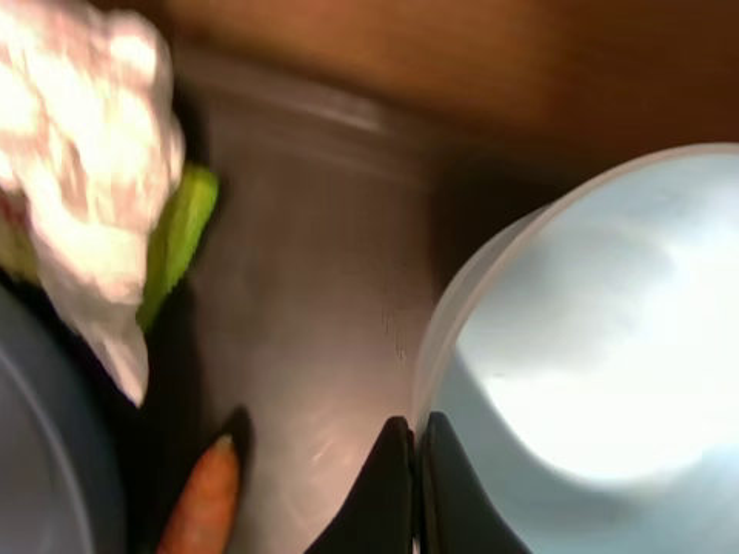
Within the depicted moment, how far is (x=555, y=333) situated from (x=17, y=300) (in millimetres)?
157

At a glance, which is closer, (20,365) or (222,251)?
(20,365)

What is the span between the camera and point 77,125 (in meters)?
0.14

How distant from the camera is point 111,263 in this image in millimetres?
147

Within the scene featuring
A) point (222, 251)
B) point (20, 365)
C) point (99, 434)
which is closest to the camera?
point (20, 365)

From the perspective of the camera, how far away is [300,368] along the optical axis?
173mm

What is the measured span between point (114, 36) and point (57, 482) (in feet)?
0.49

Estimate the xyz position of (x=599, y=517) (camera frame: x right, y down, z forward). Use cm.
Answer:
(6.5, 6.8, 13.5)

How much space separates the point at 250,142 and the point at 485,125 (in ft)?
0.26

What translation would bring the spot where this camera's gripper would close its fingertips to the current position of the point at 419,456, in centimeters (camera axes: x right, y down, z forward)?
(0.2, -0.7, -1.8)

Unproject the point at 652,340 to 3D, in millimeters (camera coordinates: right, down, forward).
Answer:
(79, 18, 135)

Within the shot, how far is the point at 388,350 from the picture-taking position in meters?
0.17

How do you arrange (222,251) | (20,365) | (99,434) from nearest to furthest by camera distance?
1. (20,365)
2. (99,434)
3. (222,251)

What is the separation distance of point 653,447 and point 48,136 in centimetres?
18.9

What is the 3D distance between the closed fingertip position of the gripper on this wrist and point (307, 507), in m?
0.10

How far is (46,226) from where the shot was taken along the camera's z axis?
0.471 feet

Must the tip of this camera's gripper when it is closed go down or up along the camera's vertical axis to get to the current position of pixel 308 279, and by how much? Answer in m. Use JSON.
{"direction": "up", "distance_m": 0.034}

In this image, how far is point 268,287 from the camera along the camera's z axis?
0.17 m

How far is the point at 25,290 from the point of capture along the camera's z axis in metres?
0.16

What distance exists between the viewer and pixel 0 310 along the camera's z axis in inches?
5.46

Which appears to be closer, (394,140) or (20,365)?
(20,365)

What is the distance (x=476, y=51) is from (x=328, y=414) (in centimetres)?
13.3

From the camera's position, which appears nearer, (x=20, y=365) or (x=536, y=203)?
(x=20, y=365)

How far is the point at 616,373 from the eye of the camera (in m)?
0.14

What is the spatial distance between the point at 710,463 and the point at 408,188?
0.398ft

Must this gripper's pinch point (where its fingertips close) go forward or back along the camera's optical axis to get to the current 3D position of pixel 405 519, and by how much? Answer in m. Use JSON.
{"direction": "back", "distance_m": 0.036}

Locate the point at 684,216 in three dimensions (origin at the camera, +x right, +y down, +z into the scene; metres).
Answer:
(0.080, -0.015, 0.121)
